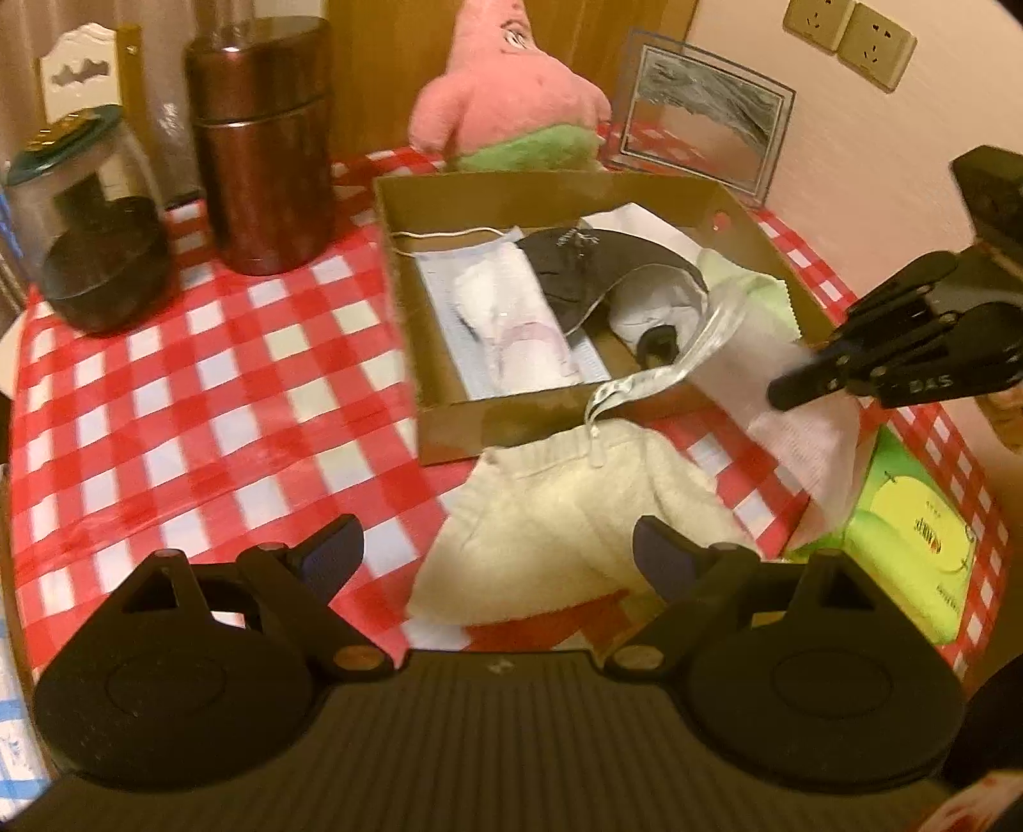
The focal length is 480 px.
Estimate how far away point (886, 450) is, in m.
0.231
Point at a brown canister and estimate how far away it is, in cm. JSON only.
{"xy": [257, 76], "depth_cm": 21.8}
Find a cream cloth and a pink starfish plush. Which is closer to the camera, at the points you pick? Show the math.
Cream cloth: at (534, 536), depth ≈ 25.5 cm
Pink starfish plush: at (506, 105), depth ≈ 34.4 cm
Compare the depths: 25.5 < 34.4
Closer: cream cloth
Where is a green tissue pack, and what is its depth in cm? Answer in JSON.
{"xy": [900, 492], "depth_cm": 21.2}
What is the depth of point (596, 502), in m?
0.246
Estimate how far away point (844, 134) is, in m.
0.387
